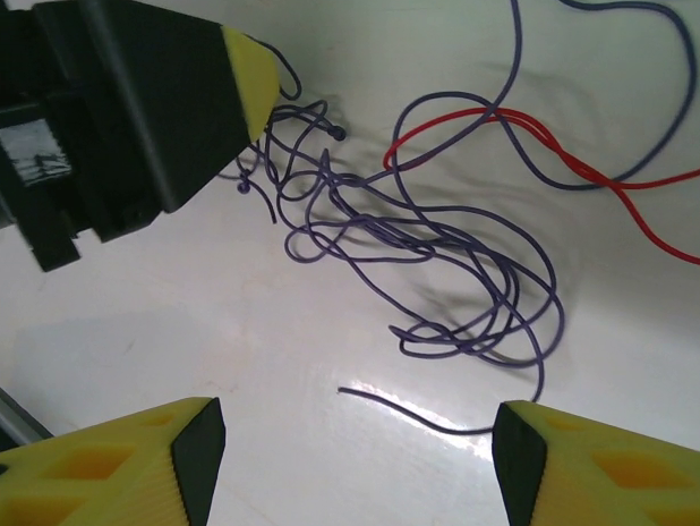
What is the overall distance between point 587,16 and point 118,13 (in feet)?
0.47

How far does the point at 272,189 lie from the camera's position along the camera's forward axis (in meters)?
0.21

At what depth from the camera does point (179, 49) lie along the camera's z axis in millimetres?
125

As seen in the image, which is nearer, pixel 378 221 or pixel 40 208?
pixel 40 208

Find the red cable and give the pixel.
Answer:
[558,154]

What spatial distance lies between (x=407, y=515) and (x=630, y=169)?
0.513 feet

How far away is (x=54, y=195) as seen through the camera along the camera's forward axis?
117 millimetres

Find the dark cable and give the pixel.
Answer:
(377, 228)

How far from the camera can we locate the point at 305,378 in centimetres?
20.7

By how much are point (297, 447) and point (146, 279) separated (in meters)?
0.13

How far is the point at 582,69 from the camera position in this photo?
148mm

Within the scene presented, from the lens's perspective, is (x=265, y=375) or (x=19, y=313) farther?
(x=19, y=313)

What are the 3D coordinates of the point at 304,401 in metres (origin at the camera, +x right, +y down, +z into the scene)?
(-0.021, 0.065, 0.208)

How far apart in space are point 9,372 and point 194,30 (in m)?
0.35

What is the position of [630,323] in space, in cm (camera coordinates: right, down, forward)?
(9.1, 2.0, 14.3)

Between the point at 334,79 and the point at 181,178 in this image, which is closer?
the point at 181,178

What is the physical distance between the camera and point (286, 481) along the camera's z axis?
215mm

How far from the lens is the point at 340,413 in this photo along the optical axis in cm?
19.9

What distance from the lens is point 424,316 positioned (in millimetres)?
178
